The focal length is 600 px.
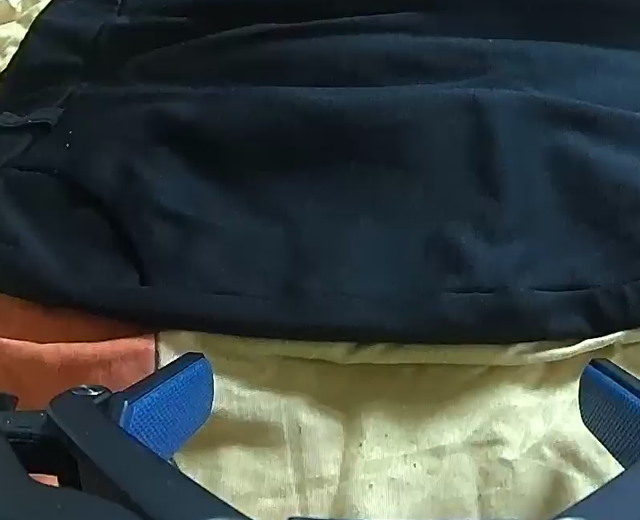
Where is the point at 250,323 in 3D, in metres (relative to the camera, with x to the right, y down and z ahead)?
(-0.022, 0.020, 0.184)

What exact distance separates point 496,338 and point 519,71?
0.13 m

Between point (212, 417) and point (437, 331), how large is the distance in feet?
0.24

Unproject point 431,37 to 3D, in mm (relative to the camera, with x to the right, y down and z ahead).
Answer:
(51, -104, 263)

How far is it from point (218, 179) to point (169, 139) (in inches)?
1.38

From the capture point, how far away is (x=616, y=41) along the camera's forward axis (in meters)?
0.25

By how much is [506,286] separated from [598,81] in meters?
0.12

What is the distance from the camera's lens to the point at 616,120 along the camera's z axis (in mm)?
215

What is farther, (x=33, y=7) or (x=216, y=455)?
(x=33, y=7)

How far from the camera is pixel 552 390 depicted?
16.3 cm

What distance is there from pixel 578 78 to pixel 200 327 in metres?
0.19

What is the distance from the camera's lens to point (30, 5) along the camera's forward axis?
0.35 m

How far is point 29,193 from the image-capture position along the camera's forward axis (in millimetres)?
231

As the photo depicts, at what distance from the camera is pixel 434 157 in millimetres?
217

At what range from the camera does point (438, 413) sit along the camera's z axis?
166mm

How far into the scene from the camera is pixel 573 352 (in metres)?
0.17

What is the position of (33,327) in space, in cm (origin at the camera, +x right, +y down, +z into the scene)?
(-10.4, 2.5, 19.8)

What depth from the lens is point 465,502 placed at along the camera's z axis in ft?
0.49

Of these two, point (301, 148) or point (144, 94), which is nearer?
point (301, 148)

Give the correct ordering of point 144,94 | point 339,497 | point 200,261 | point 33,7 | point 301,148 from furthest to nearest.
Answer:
point 33,7 > point 144,94 > point 301,148 > point 200,261 > point 339,497

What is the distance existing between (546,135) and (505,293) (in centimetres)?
7.7

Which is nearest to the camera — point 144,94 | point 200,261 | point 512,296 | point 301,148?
point 512,296

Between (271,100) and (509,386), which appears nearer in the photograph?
(509,386)
